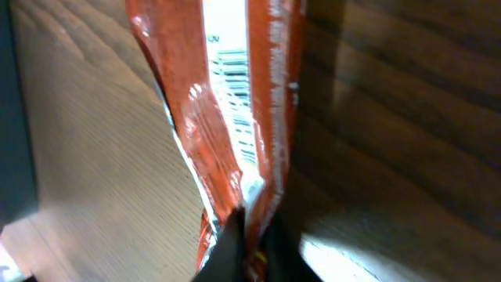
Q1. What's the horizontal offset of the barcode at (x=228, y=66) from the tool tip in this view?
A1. left: 0.005 meters

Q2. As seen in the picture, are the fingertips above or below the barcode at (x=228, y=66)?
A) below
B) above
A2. A) below

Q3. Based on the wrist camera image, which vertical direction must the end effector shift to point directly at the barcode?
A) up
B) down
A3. A) up

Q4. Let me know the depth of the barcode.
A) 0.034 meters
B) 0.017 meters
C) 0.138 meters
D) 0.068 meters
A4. D) 0.068 meters

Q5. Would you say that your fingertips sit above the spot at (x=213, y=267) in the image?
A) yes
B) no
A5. A) yes

